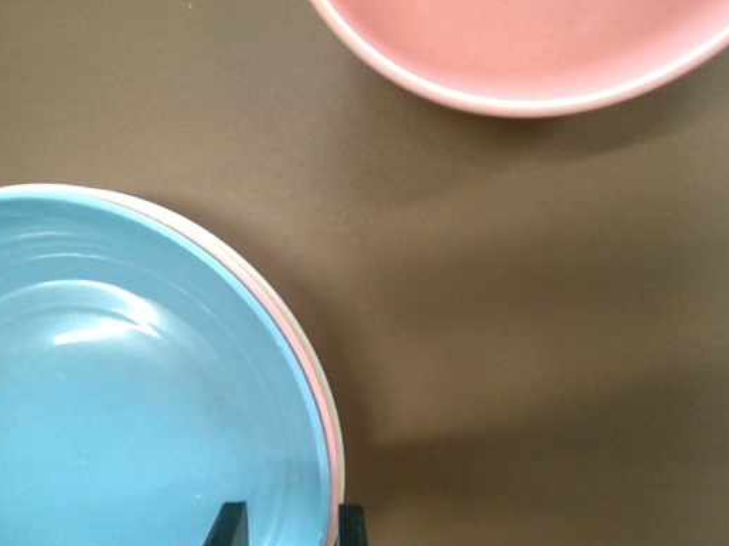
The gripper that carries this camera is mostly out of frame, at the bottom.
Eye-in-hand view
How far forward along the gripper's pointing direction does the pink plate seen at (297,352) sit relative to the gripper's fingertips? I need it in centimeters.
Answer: The axial distance from the jaws to the pink plate seen at (297,352) is 1.4 cm.
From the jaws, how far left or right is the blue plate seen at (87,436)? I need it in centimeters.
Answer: In the left-right direction, the blue plate seen at (87,436) is displaced from the claw by 8.2 cm to the left.
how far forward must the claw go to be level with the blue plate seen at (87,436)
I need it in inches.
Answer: Along the tool axis, the blue plate seen at (87,436) sits beyond the tool tip by 1.9 in.
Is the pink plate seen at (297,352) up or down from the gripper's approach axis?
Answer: To aim directly at the pink plate seen at (297,352), the end effector must shift, in its own frame, up.
